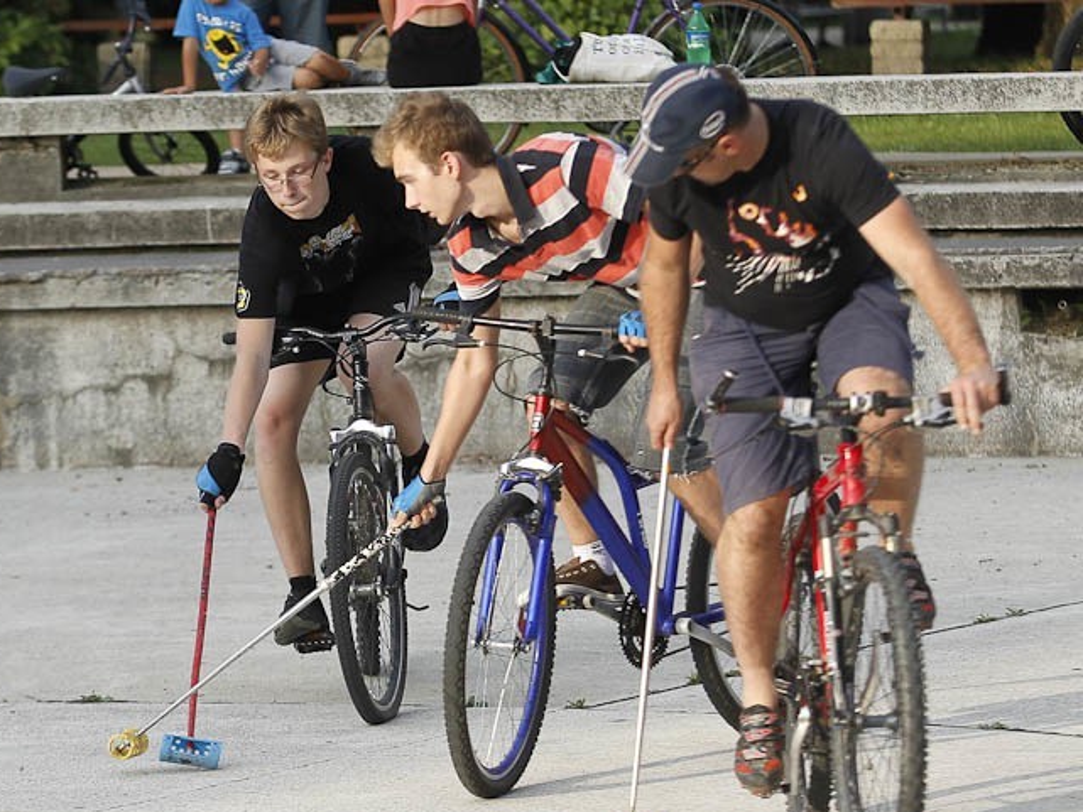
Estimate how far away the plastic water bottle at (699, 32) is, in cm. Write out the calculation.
Endpoints: (696, 0), (699, 64)
Real size ≈ 28.9 cm
Size in the image = √((699 − 696)² + (64 − 0)²) = 64 px
Focal length ≈ 4780 px
Distance = focal length × real size ÷ size in the image = 4780 × 28.9 ÷ 64 = 2158.5 cm
